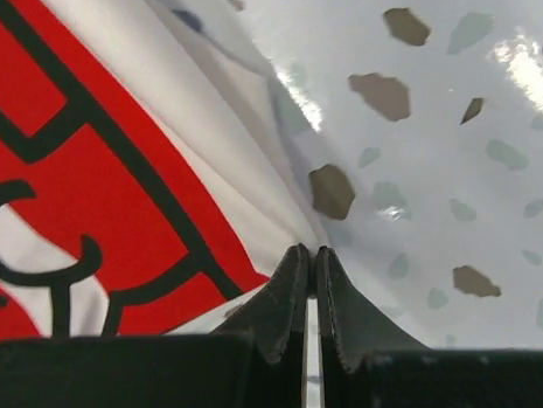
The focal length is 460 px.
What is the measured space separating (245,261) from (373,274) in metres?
0.05

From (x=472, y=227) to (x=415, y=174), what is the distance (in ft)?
0.09

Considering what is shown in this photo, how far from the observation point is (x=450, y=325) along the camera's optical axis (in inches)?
6.81

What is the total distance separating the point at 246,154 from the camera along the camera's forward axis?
0.15 meters

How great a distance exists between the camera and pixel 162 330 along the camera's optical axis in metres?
0.20

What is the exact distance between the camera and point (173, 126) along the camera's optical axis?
0.15 meters

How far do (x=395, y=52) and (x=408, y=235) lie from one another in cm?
6.3

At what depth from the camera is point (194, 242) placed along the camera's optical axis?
17.4 cm

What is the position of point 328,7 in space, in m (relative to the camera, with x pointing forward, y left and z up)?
(0.129, -0.016, 0.056)

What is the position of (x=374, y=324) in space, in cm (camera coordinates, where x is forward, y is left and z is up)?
(8.3, -1.9, -2.2)

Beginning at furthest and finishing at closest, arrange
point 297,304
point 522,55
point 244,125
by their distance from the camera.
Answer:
point 244,125
point 522,55
point 297,304

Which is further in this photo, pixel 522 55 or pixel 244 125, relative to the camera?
pixel 244 125

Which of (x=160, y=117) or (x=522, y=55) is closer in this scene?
(x=522, y=55)

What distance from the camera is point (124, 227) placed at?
0.18 meters

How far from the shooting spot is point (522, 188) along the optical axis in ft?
0.46

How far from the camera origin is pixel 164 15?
143mm

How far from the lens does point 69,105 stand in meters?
0.16

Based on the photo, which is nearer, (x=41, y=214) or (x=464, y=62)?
(x=464, y=62)

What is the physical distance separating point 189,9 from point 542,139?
113mm

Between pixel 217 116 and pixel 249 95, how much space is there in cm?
1.2

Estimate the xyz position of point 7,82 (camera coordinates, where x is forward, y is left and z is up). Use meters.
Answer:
(0.163, 0.089, 0.041)

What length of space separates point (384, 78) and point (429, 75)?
1.3 centimetres

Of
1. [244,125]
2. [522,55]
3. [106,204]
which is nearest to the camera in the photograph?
[522,55]
